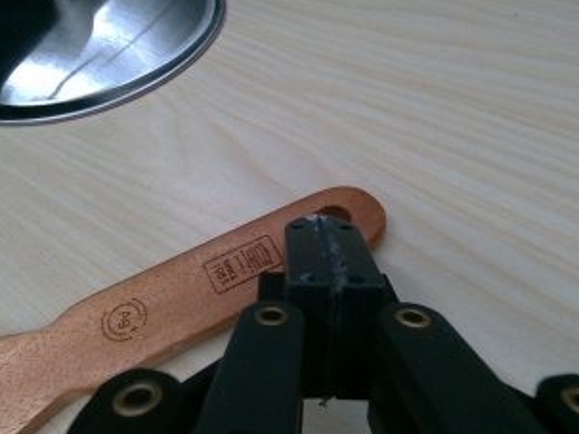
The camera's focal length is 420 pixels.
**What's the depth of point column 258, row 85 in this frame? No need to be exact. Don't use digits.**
seventeen centimetres

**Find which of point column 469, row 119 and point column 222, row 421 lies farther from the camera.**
point column 469, row 119

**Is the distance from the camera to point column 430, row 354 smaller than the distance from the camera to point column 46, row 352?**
yep

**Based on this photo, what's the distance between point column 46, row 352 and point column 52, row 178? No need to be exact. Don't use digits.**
seven centimetres

